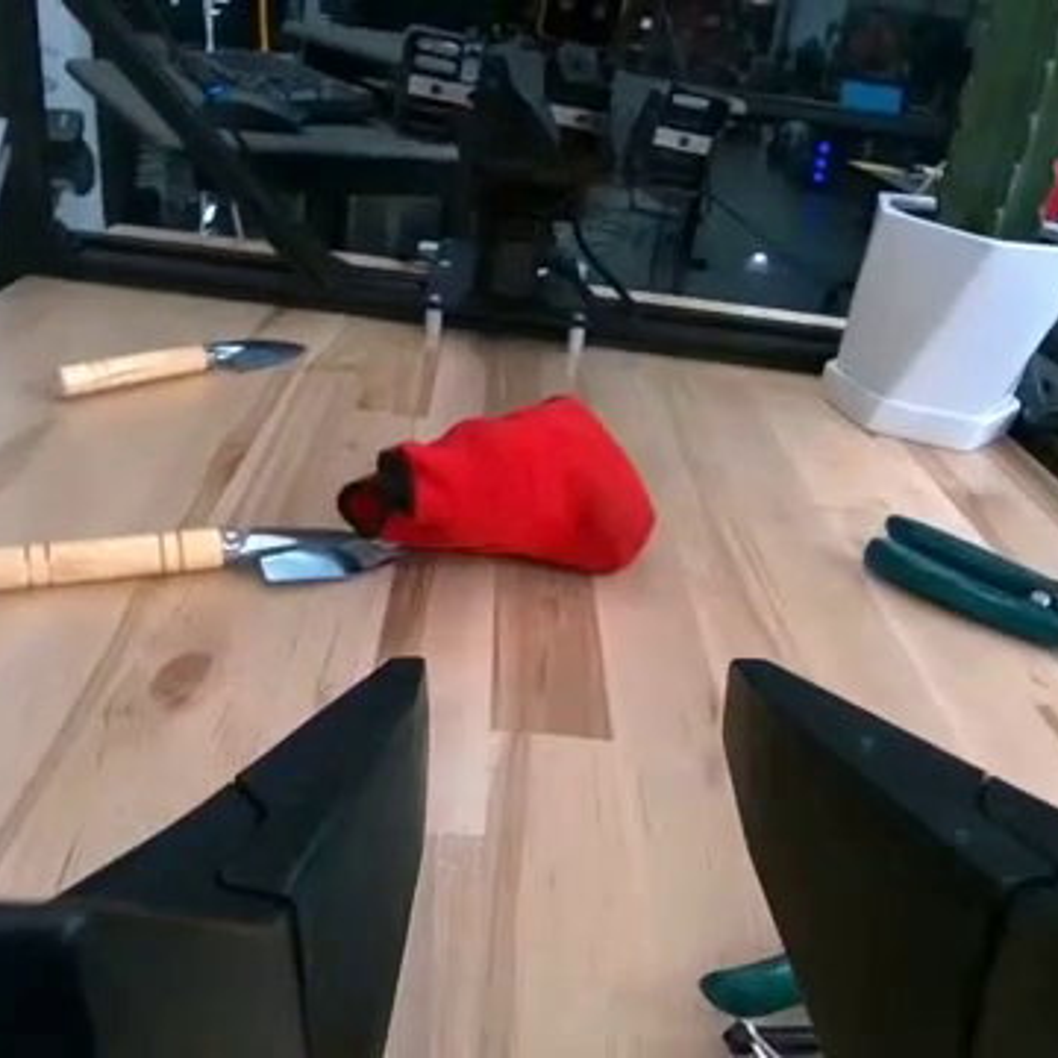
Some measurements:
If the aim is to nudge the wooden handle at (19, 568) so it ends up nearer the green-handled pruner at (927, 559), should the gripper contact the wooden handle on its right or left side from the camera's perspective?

left

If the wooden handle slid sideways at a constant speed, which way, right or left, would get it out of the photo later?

right

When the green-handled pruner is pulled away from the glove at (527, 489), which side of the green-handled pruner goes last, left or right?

left

